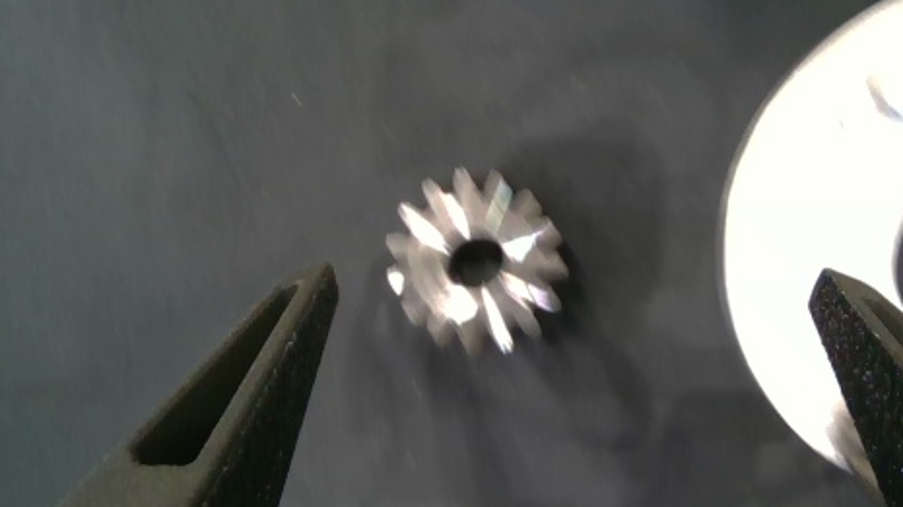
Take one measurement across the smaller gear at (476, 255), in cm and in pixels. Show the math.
True span: about 4.2 cm
Edges: (476, 187), (476, 352)
Apparent span = 352 - 187 = 165 px
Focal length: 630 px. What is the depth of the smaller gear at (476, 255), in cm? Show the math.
Distance = focal length * true span / apparent span = 630 * 4.2 / 165 = 16.0 cm
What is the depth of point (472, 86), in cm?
17.2
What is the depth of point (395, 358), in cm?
18.6
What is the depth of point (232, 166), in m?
0.176
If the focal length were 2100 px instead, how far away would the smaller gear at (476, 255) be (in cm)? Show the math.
Distance = focal length * true span / apparent span = 2100 * 4.2 / 165 = 53.5 cm
